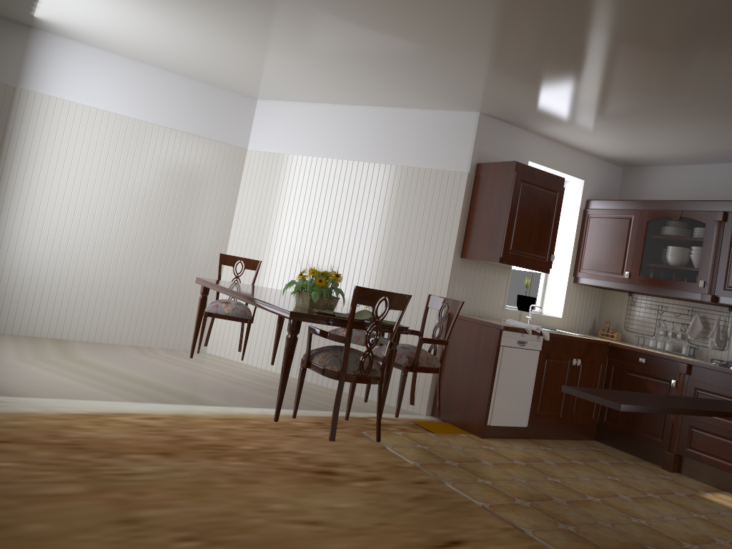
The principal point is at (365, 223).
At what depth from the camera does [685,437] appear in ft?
14.9

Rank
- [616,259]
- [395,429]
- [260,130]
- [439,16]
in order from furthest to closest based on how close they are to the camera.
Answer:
[260,130], [616,259], [395,429], [439,16]

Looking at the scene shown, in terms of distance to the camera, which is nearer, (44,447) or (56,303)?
(44,447)

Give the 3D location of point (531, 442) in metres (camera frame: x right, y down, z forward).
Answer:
(1.22, 1.61, 4.66)

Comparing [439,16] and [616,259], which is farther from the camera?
[616,259]

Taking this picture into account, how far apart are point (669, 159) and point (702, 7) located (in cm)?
290

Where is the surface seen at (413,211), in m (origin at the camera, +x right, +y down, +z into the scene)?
(0.39, -0.11, 5.23)

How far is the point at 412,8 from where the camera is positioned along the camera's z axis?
3396mm

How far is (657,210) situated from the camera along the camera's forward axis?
17.0 ft

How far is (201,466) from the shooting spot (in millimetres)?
2918

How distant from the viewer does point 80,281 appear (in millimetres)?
5317

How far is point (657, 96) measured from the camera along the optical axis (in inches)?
158

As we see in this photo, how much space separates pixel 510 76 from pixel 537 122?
1.06 meters

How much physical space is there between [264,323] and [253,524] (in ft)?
10.9

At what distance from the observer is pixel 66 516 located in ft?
7.20

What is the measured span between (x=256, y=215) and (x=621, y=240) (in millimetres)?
3250

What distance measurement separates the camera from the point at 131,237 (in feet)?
18.1

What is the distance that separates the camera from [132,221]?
5.52 metres

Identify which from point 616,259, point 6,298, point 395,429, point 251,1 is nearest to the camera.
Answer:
point 251,1

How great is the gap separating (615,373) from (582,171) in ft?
6.01

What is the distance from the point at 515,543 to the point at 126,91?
182 inches

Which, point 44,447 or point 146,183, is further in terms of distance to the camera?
point 146,183

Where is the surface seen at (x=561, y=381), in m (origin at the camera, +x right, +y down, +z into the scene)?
(1.51, 1.22, 4.89)
